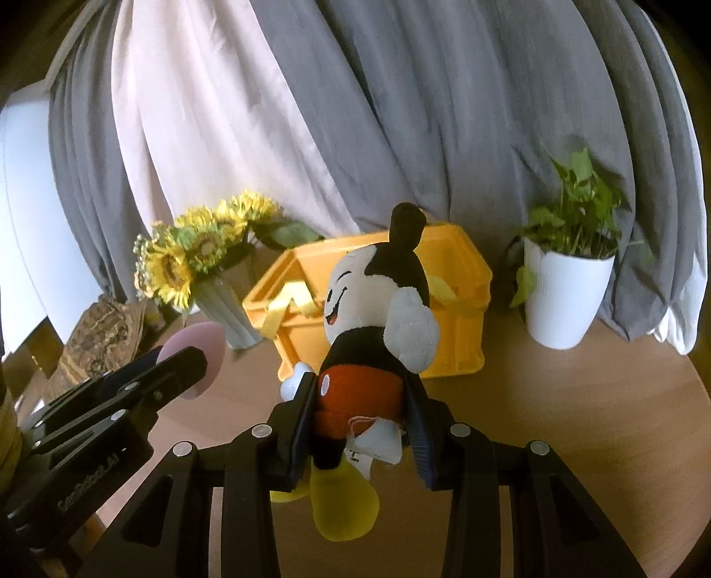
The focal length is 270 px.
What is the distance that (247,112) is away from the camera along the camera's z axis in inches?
13.73

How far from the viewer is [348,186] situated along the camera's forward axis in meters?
0.49

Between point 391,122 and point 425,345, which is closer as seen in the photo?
point 425,345

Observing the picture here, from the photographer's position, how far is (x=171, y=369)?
0.10 metres

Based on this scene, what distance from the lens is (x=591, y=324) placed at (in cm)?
33.8

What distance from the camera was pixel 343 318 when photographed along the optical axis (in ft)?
0.40

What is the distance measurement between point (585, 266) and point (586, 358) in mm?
152

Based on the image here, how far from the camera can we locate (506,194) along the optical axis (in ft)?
1.14

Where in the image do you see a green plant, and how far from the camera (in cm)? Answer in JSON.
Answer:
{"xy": [576, 213], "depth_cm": 23.6}

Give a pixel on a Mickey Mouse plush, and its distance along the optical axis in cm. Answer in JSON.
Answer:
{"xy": [369, 320], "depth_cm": 11.5}

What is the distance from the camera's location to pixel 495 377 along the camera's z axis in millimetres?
319

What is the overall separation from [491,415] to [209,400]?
0.41m

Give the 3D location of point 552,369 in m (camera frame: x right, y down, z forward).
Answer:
(0.263, 0.087, 0.300)

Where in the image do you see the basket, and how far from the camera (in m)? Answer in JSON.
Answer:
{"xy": [467, 320], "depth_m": 0.292}

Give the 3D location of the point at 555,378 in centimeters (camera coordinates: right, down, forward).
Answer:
(25.9, 9.7, 28.7)

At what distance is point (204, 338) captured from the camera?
13.6 cm

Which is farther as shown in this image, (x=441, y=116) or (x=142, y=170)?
(x=142, y=170)

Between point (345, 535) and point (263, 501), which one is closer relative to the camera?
point (263, 501)

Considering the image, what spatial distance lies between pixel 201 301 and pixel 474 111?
1.642 ft

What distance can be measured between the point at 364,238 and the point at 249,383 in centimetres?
29.6
